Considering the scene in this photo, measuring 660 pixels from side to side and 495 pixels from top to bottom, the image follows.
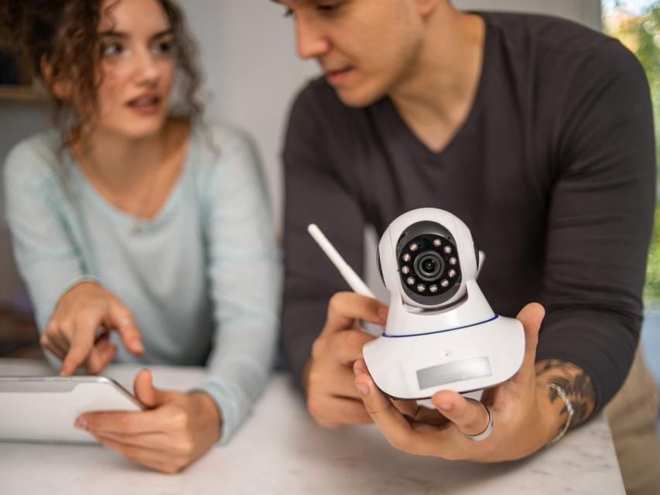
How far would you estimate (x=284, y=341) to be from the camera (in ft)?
3.16

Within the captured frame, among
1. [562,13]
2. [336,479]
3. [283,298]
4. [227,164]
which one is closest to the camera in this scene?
[336,479]

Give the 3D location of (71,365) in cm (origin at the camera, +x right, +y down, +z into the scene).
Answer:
(-31, 14, 83)

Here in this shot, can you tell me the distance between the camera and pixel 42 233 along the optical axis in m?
1.12

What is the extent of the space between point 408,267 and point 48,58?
0.83 m

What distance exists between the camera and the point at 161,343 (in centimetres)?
126

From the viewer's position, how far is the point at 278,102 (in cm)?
176

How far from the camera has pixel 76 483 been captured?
0.70 m

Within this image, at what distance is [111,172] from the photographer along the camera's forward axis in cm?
123

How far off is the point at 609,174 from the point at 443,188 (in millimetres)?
234

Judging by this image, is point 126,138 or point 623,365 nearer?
point 623,365

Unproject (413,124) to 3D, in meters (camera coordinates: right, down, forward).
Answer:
(0.12, -0.18, 1.01)

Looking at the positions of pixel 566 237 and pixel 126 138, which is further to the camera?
pixel 126 138

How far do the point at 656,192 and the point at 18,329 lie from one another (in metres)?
1.19

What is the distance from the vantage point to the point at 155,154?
1.23 metres

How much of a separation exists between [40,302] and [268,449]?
19.2 inches

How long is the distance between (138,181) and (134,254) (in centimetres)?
13

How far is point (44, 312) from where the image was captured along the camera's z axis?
1027mm

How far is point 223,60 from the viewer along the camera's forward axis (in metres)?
1.67

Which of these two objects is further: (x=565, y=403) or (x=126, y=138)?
(x=126, y=138)

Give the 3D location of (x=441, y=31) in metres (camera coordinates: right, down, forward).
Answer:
(0.15, -0.29, 0.95)

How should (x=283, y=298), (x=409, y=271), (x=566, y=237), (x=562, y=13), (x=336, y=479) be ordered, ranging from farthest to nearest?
(x=562, y=13) > (x=283, y=298) > (x=566, y=237) > (x=336, y=479) > (x=409, y=271)

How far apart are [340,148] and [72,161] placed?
0.49m
